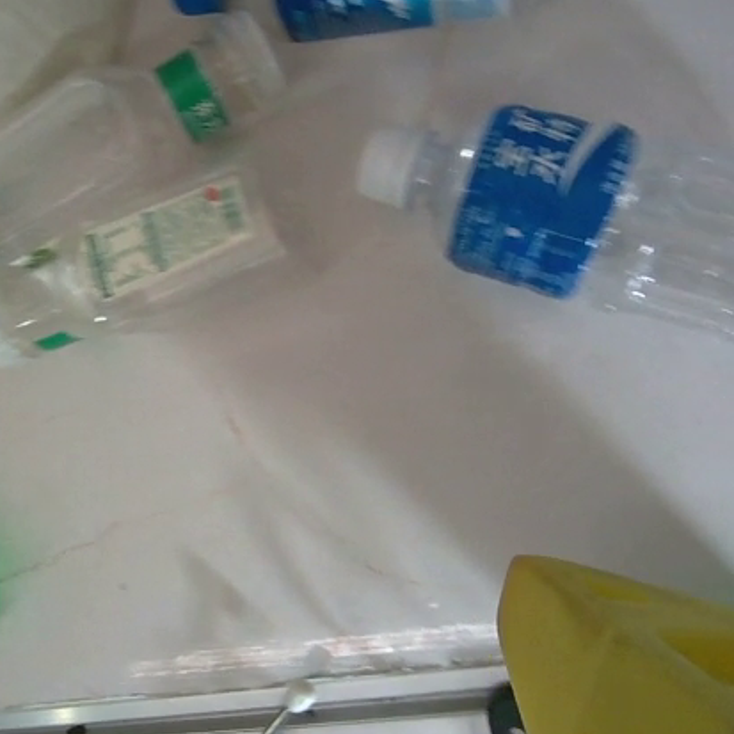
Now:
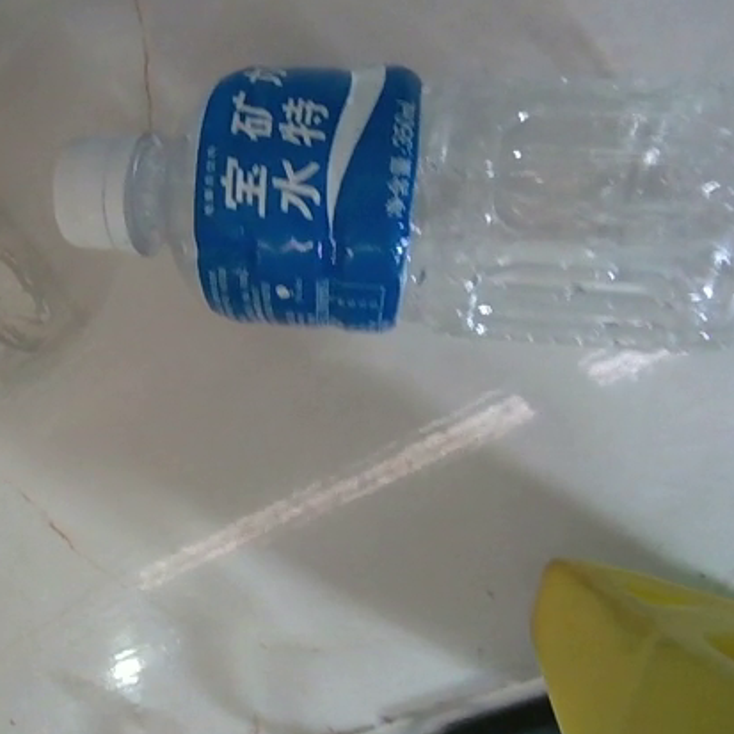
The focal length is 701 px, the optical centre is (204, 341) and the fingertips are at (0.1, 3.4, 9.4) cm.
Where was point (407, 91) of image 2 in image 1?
[628, 132]
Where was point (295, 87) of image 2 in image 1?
[553, 115]
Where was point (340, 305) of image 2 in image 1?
[547, 252]
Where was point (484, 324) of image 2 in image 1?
[644, 289]
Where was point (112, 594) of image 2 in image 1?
[257, 491]
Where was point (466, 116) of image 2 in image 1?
[664, 152]
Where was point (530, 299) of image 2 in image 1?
[681, 274]
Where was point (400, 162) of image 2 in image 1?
[617, 162]
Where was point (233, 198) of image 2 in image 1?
[500, 161]
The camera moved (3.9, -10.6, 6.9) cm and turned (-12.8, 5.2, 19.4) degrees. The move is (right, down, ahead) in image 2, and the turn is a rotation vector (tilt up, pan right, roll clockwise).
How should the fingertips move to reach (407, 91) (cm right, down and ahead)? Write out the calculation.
In image 1: (628, 132)
Lens distortion: small
With the camera's turn undone = (628, 132) rotated by (12.8, -5.2, -19.4) degrees = (465, -171)
Shift in y = -171 - 91 = -262 px
Pixels from centre = -171 - 341 = -512 px
Depth = (focal length × move down - pixels from centre × move ahead) / shift = (701 × (-10.6) - (-512) × 6.9) / (-262) = (-7430.6 - (-3532.8)) / (-262) = -3897.8 / (-262) = 14.9 cm
Right of the camera = (x - centre x) × depth / focal length = (407 - 204) × 14.9 / 701 = 4.3 cm
Down from the camera = (y - centre y) × depth / focal length = (91 - 341) × 14.9 / 701 = -5.3 cm
From the fingertips = (right, down, depth) - fingertips = (4.3, -5.3, 14.9) - (0.1, 3.4, 9.4) = (4.2, -8.7, 5.5) cm
Between the fingers? no
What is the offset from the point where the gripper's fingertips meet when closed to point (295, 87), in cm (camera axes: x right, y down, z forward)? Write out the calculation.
In image 1: (553, 115)
Lens distortion: small
With the camera's turn undone = (553, 115) rotated by (12.8, -5.2, -19.4) degrees = (386, -166)
Shift in y = -166 - 87 = -253 px
Pixels from centre = -166 - 341 = -507 px
Depth = (focal length × move down - pixels from centre × move ahead) / shift = (701 × (-10.6) - (-507) × 6.9) / (-253) = (-7430.6 - (-3498.3)) / (-253) = -3932.3 / (-253) = 15.5 cm
Right of the camera = (x - centre x) × depth / focal length = (295 - 204) × 15.5 / 701 = 2.0 cm
Down from the camera = (y - centre y) × depth / focal length = (87 - 341) × 15.5 / 701 = -5.6 cm
From the fingertips = (right, down, depth) - fingertips = (2.0, -5.6, 15.5) - (0.1, 3.4, 9.4) = (1.9, -9.0, 6.1) cm
Between the fingers? no
